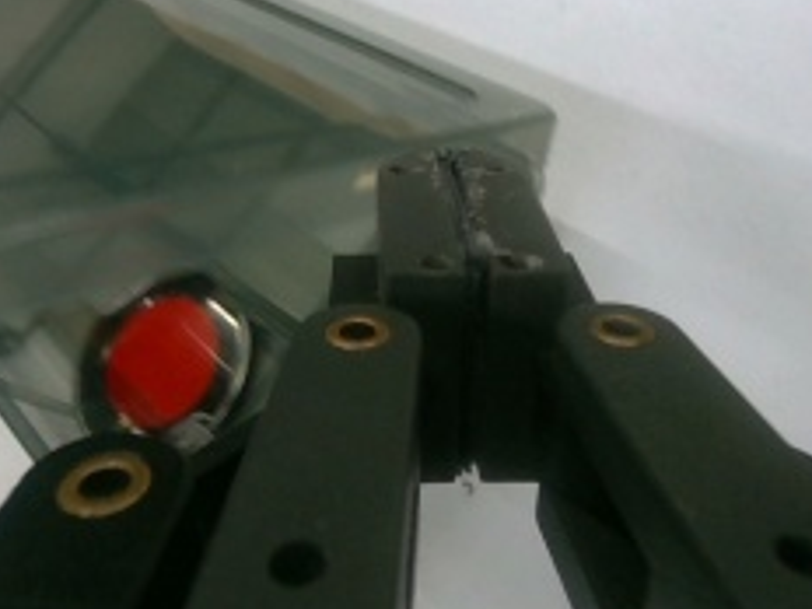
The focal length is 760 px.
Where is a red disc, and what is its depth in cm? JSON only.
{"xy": [162, 344], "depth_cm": 23.0}
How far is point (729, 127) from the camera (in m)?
0.200
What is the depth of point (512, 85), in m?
0.235
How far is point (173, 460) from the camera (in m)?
0.062
